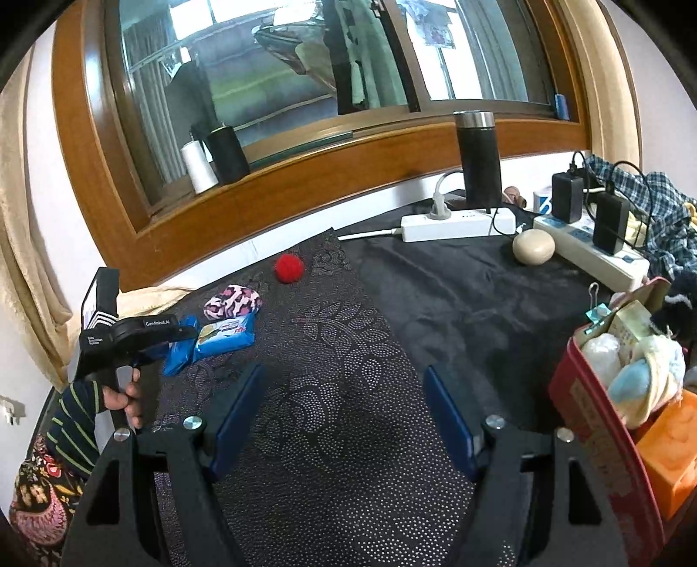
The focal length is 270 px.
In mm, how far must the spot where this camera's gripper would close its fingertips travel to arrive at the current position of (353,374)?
104

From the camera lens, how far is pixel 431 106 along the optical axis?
0.525 meters

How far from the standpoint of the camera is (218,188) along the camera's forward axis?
42.7cm

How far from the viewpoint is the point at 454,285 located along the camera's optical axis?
287 mm

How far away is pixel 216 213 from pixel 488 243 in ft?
1.516

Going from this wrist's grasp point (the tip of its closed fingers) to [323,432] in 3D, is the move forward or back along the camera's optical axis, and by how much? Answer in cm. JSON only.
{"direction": "forward", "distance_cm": 5.9}

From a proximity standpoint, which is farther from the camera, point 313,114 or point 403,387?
point 313,114

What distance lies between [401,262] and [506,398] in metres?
0.235

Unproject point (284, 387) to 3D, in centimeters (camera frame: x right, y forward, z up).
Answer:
(-5.4, 23.5, -8.3)

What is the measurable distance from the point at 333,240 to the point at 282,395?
28.0 centimetres

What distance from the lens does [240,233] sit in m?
0.479

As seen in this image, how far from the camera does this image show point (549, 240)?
25.9 centimetres

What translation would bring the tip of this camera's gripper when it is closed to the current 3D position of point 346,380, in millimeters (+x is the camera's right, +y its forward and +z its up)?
(2, 96, -35)

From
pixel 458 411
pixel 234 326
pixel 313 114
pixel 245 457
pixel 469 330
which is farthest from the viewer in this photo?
pixel 313 114

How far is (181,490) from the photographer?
4.4cm

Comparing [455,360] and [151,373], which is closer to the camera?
[455,360]

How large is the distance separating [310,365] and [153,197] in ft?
1.779

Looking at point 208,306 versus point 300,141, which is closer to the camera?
point 208,306

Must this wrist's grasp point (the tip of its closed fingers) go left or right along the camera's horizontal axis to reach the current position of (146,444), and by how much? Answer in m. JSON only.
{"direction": "left", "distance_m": 0.064}

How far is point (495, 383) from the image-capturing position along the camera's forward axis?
177mm

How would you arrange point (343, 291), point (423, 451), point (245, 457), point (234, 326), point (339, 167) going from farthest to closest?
point (339, 167) → point (343, 291) → point (234, 326) → point (245, 457) → point (423, 451)

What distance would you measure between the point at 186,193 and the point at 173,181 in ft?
0.242

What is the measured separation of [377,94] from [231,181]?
1.708ft

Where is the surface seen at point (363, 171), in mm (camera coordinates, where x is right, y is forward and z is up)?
(40, 486, 250)

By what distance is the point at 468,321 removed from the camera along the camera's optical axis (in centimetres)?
23.8

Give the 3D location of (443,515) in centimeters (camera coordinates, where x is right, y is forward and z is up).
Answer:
(6.1, 11.3, -13.1)

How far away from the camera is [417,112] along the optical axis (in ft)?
1.732
